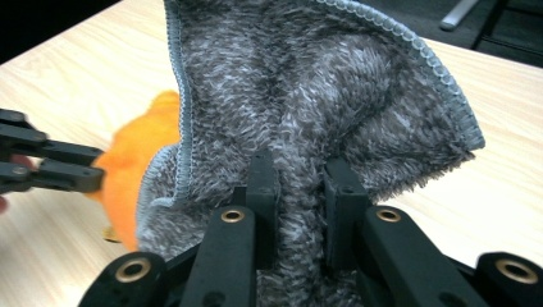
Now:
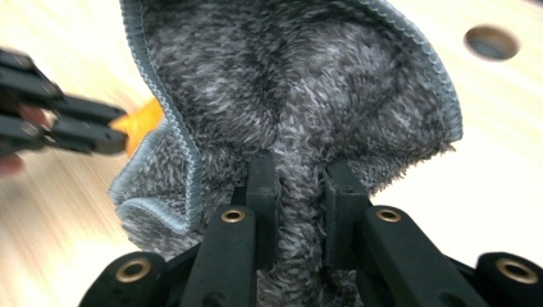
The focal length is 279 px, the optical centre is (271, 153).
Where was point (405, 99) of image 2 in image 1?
moved
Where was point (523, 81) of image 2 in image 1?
hidden
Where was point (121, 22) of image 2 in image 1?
[99, 90]
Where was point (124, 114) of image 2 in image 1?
[102, 152]
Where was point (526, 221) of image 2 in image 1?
[451, 203]
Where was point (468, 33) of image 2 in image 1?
hidden
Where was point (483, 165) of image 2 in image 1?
hidden
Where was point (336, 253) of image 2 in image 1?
on the gripper
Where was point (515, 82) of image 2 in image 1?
hidden
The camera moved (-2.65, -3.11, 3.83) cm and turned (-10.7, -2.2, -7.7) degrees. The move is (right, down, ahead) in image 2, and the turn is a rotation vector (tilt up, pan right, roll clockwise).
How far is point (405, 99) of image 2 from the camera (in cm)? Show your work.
Match in image 1: it moved, so can't triangulate
Depth ≈ 8.7 cm
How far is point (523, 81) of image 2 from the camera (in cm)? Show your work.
Match in image 1: hidden, so can't triangulate
Depth ≈ 26.3 cm
